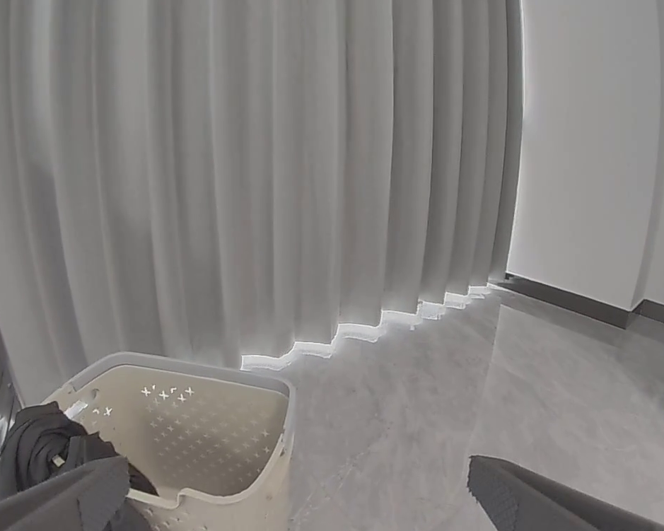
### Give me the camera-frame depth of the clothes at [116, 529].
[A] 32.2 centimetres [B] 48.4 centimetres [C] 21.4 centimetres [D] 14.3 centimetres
A

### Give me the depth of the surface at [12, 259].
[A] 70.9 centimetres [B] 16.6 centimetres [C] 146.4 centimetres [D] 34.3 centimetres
A

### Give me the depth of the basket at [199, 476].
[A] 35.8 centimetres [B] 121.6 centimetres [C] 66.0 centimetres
C

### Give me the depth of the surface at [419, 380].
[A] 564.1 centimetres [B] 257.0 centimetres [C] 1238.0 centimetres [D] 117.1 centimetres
D

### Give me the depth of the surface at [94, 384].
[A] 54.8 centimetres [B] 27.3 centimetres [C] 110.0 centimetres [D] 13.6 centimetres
A

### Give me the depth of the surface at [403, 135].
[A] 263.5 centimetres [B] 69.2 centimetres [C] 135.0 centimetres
C

